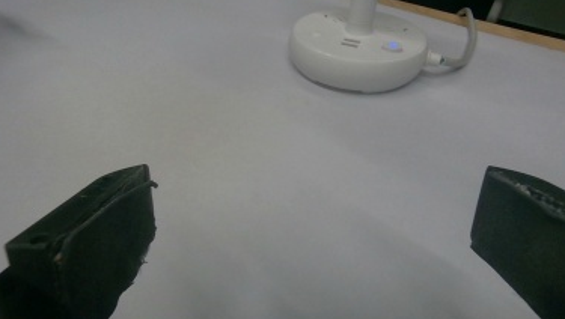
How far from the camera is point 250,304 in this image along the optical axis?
140 millimetres

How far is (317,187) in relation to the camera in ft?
0.622

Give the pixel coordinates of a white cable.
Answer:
(472,42)

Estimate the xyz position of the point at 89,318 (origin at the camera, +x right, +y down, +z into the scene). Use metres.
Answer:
(-0.036, 0.030, 0.061)

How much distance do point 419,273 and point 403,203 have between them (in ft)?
0.135

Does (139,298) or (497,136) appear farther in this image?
(497,136)

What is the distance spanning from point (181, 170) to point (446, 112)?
19.6 cm

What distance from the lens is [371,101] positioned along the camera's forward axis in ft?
0.840

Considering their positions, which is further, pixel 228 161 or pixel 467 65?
pixel 467 65

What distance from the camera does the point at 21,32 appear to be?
33.6 centimetres

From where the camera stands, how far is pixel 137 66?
289 millimetres

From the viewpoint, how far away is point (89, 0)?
409 mm

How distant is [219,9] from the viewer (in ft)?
1.294

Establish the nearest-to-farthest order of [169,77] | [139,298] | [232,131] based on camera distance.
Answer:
[139,298] → [232,131] → [169,77]

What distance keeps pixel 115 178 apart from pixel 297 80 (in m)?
0.218

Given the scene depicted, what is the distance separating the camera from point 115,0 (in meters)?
0.412

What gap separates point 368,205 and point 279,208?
0.049 m

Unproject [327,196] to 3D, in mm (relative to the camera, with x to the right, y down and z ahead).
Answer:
(25, 21, 185)
